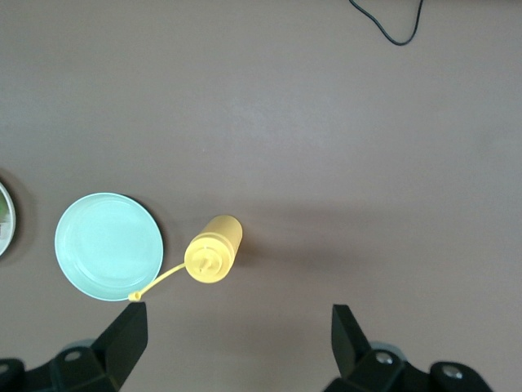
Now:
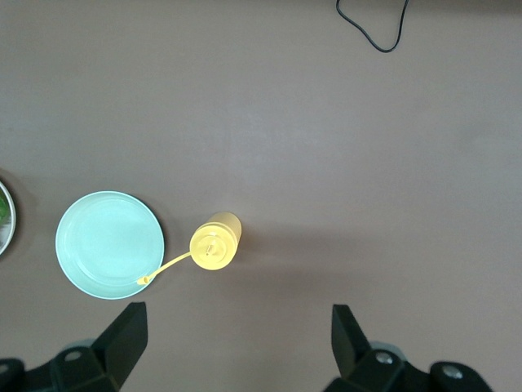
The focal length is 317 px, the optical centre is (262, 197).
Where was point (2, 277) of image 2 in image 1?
[5, 275]
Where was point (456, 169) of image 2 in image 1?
[472, 174]
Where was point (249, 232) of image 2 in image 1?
[251, 235]
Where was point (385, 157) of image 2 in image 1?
[395, 160]
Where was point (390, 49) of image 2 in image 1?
[405, 42]
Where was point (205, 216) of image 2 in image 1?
[204, 220]
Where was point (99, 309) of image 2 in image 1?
[100, 310]
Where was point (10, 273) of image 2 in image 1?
[12, 271]
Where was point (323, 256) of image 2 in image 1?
[326, 262]
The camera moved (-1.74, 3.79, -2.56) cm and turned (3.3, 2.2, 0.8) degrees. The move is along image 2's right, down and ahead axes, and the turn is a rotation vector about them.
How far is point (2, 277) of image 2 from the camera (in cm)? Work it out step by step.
Match in image 1: (5, 275)
Lens distortion: small
Without the rotation = (5, 275) rotated by (-3.3, -2.2, -0.8) degrees = (-19, 301)
Shift in y = 301 - 277 = 24 px
Pixels from centre = 301 - 197 = 104 px
Depth = (focal length * move down - pixels from centre * move ahead) / shift = (317 * 3.79 - 104 * (-2.56)) / 24 = (1201.43 - (-266.24)) / 24 = 1467.67 / 24 = 61.2 cm
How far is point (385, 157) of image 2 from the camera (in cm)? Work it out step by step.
Match in image 1: (395, 160)
Lens distortion: small
Without the rotation = (395, 160) rotated by (-3.3, -2.2, -0.8) degrees = (380, 177)
Shift in y = 177 - 157 = 20 px
Pixels from centre = 177 - 197 = -20 px
Depth = (focal length * move down - pixels from centre * move ahead) / shift = (317 * 3.79 - (-20) * (-2.56)) / 20 = (1201.43 - 51.2) / 20 = 1150.23 / 20 = 57.5 cm
